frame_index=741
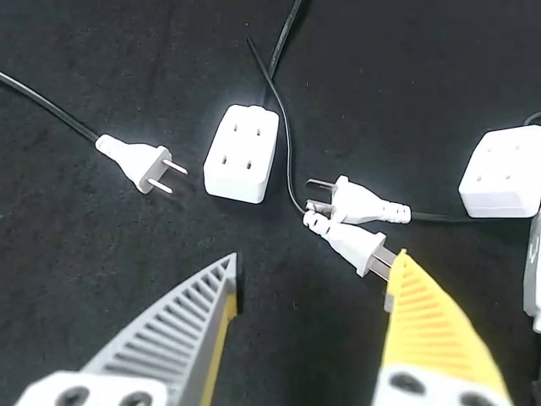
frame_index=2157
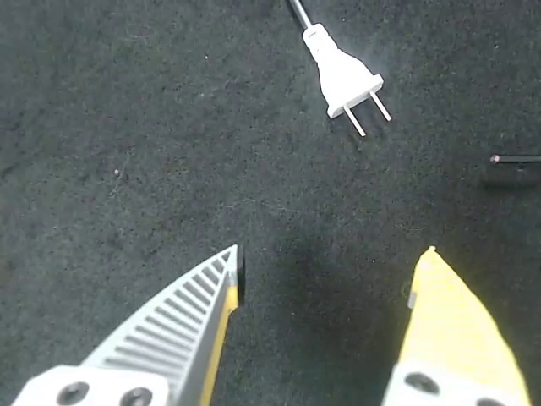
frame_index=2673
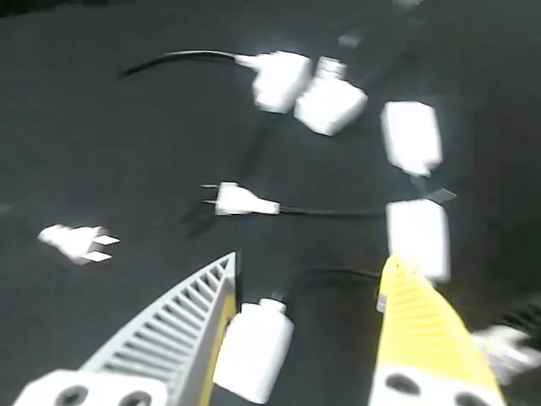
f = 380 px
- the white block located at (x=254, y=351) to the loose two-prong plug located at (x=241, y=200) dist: 10.4 cm
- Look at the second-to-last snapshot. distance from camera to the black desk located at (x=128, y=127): 16.5 cm
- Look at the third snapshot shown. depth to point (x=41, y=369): 23.7 cm
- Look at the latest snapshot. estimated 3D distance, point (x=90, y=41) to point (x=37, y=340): 27.0 cm
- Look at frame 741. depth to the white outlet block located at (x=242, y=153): 18.3 cm
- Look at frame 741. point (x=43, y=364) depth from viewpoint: 16.1 cm
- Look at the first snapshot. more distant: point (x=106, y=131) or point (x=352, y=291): Point (x=106, y=131)
